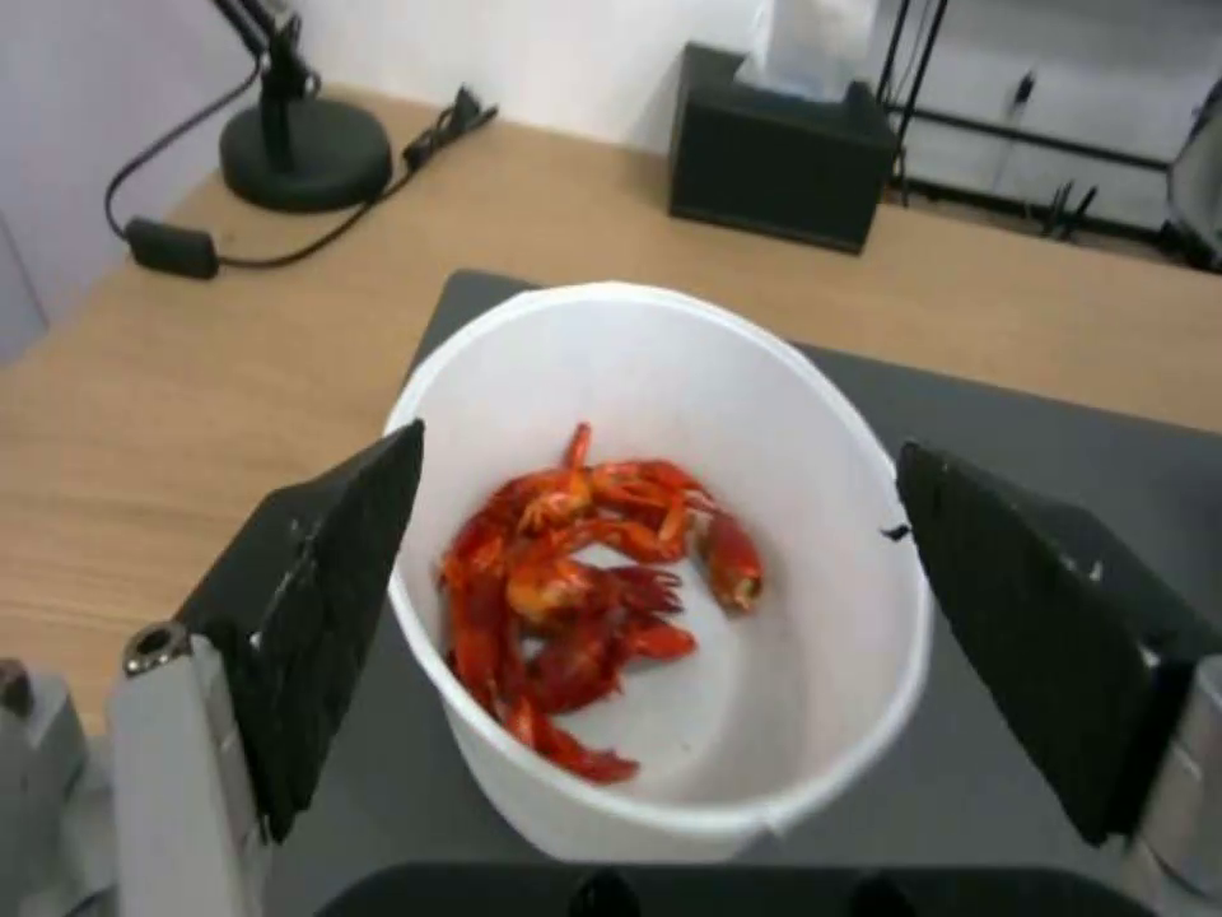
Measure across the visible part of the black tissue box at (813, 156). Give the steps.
True size ≈ 21.2 cm
Opposite edges: (673, 127), (890, 172)
Apparent size = √((890 - 673)² + (172 - 127)²) = 222 px
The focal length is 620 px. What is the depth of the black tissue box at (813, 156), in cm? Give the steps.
Distance = focal length · true size / apparent size = 620 · 21.2 / 222 = 59.2 cm
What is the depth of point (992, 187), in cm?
294.0
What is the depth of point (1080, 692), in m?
0.082
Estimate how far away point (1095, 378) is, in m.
0.565
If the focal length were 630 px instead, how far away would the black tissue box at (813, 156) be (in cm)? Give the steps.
Distance = focal length · true size / apparent size = 630 · 21.2 / 222 = 60.2 cm
